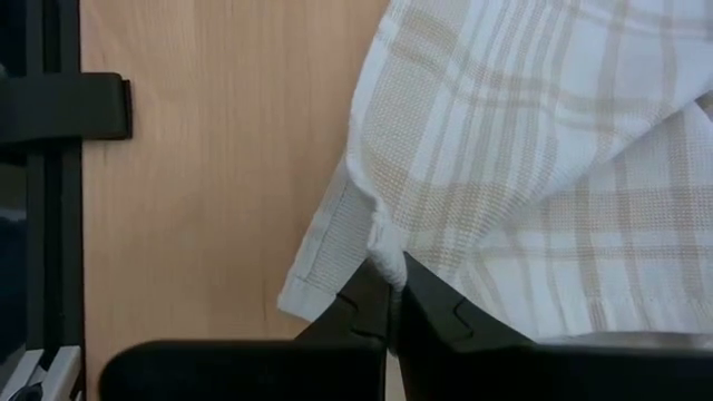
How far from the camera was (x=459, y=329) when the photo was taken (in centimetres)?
6.2

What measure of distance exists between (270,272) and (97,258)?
0.068 m

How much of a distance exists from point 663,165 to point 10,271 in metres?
0.274

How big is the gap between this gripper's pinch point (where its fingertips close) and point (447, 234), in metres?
0.042

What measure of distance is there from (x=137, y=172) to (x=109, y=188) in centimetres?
1.3

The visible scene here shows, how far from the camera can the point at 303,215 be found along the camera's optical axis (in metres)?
0.154

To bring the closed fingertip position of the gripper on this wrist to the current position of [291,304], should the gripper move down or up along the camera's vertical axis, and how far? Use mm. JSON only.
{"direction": "down", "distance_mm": 23}

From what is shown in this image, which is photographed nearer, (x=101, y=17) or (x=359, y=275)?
(x=359, y=275)

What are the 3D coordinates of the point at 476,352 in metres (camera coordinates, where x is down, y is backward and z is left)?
(0.021, -0.049, -0.016)

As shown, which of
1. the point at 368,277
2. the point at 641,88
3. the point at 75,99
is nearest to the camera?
the point at 368,277

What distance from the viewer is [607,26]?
171 millimetres

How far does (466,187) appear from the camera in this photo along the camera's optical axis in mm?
147

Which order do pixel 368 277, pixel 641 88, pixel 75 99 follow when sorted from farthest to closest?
pixel 641 88
pixel 75 99
pixel 368 277

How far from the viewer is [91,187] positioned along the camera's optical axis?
0.472 ft

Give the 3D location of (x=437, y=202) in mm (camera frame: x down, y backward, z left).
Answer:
(0, -146, -32)

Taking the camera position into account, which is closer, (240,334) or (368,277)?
(368,277)

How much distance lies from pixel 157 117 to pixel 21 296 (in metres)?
0.086

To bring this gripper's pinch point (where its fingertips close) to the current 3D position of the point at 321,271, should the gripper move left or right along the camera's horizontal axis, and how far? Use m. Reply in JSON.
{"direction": "left", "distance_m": 0.026}

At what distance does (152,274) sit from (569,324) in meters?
0.173

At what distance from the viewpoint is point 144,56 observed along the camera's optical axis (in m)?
0.150

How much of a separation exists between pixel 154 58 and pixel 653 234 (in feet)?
0.749

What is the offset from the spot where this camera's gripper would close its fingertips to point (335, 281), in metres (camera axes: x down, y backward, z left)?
(0.014, -0.039, 0.020)

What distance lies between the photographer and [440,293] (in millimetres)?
77

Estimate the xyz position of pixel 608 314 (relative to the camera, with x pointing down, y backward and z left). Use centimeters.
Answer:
(4.7, -15.0, -10.5)

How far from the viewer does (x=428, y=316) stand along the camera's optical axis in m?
0.068

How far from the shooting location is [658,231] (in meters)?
0.157

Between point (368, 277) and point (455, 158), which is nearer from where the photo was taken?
point (368, 277)
